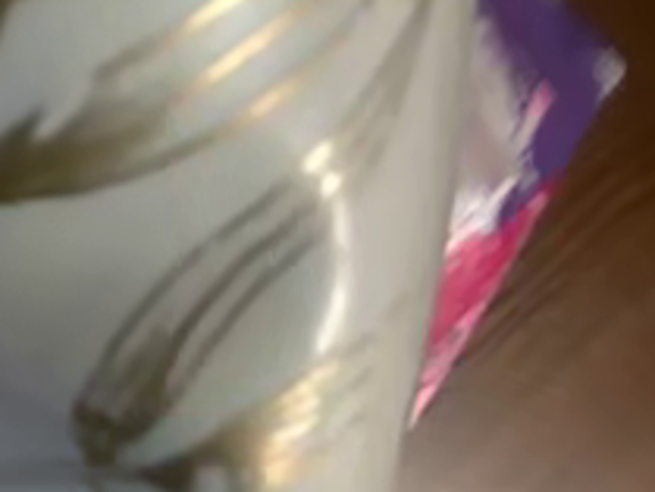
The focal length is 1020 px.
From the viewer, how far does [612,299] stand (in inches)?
13.97

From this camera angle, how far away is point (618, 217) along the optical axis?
35.2cm

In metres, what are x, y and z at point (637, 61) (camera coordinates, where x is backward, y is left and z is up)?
(-0.347, -0.099, 0.061)

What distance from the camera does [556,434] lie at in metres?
0.348

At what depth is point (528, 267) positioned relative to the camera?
0.330 m

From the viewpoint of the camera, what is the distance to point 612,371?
1.180 ft

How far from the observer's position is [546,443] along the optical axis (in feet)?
1.133

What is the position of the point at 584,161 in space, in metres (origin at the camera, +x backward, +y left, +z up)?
(-0.338, -0.079, 0.028)

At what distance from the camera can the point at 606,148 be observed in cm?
34.4

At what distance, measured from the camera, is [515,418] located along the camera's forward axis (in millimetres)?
335

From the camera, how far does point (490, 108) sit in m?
0.224
